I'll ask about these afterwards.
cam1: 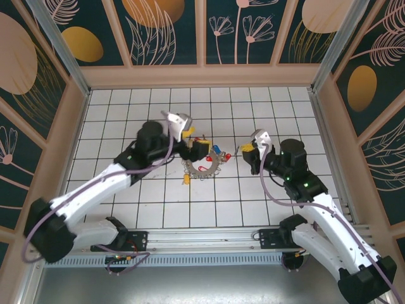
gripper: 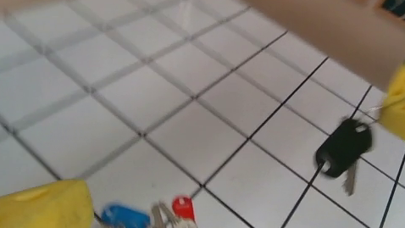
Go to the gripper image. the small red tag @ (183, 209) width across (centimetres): 2.3
